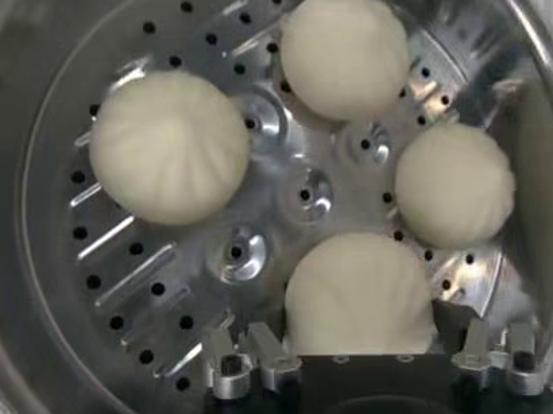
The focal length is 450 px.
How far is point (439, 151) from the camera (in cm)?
25.1
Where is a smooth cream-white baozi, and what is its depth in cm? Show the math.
Pixel: (169, 142)
Endpoints: (115, 92), (225, 203)
Size in pixels = sqrt((225 - 115)^2 + (203 - 92)^2) = 156 px
Real size: about 7.0 cm
Distance = focal length * real size / size in pixels = 450 * 7.0 / 156 = 20.2 cm
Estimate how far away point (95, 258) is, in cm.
21.6
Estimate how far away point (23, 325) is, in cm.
17.6
